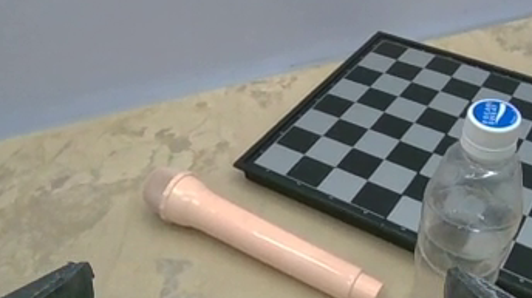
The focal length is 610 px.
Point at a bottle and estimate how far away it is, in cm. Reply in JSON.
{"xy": [474, 192], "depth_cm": 35.5}
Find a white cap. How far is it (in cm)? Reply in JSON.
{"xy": [492, 125], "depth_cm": 33.0}
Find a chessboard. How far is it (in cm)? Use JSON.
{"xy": [358, 149], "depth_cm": 60.8}
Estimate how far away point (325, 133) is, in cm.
62.5
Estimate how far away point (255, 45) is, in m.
0.749
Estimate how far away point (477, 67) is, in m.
0.722
